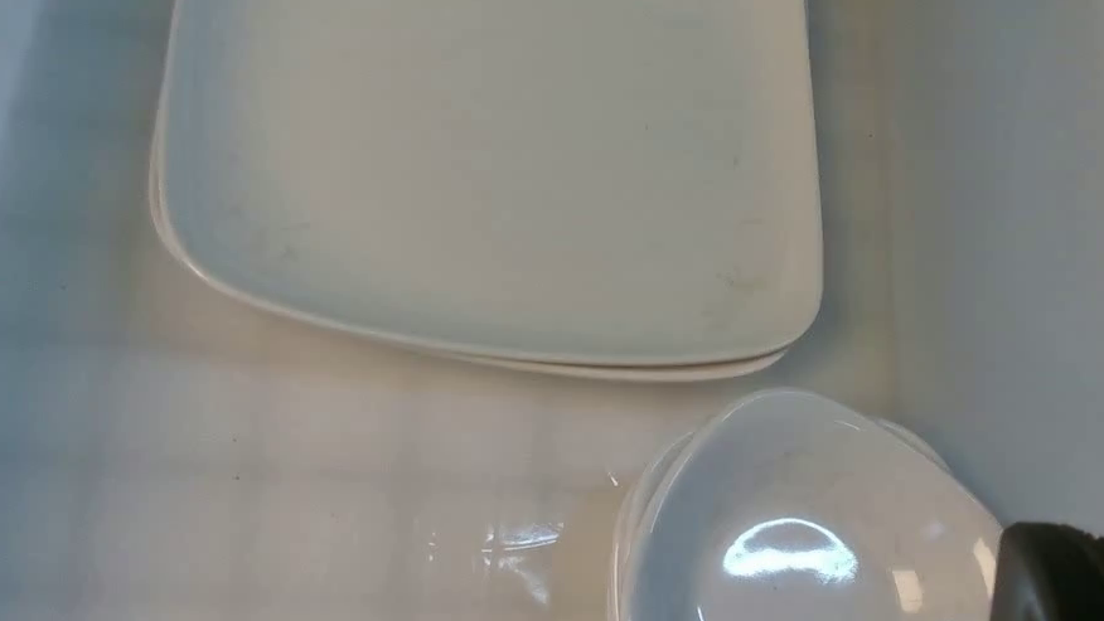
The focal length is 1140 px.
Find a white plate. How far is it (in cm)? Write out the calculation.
Pixel: (487, 129)
Opposite edges: (165, 107), (810, 107)
Apparent size = 810 - 165 = 645 px
Physical size: about 24.3 cm
Distance = focal length * physical size / apparent size = 1140 * 24.3 / 645 = 42.9 cm
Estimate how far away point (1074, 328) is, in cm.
36.9
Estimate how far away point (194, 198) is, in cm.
36.7
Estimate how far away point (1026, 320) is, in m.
0.392
